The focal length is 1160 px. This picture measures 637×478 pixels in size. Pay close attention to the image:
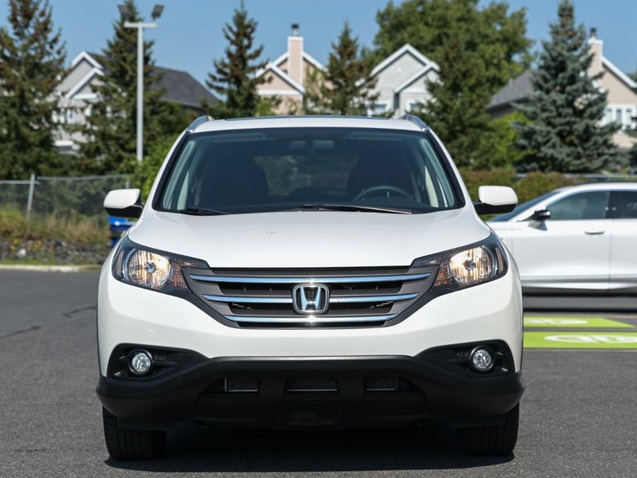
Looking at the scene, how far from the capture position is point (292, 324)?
5.05 meters

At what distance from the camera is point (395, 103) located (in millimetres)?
76974

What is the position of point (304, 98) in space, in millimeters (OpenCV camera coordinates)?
(-750, -7406, 60936)

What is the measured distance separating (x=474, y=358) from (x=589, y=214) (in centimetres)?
995

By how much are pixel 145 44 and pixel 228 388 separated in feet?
181

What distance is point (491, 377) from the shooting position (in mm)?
5236

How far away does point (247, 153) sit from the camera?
21.9 ft

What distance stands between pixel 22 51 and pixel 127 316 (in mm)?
57782

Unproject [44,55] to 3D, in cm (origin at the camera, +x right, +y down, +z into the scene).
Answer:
(-1443, -966, 6096)

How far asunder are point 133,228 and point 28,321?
8100mm

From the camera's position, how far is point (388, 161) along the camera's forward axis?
21.8ft

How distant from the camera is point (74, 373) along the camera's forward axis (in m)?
9.01

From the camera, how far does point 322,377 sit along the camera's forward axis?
16.6 ft

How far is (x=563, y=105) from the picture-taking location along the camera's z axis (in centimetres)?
5441

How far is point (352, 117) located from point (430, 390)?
258cm

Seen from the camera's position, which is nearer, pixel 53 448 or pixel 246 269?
pixel 246 269

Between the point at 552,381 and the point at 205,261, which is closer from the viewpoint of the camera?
the point at 205,261

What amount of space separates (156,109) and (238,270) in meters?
54.7

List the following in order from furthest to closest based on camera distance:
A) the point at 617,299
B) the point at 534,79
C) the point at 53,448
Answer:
1. the point at 534,79
2. the point at 617,299
3. the point at 53,448

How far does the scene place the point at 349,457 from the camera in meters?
5.88

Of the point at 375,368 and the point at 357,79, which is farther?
the point at 357,79

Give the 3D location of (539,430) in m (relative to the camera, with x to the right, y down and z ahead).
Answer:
(1.26, 1.09, 6.56)

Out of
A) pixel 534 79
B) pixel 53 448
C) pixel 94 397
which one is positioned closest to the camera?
pixel 53 448
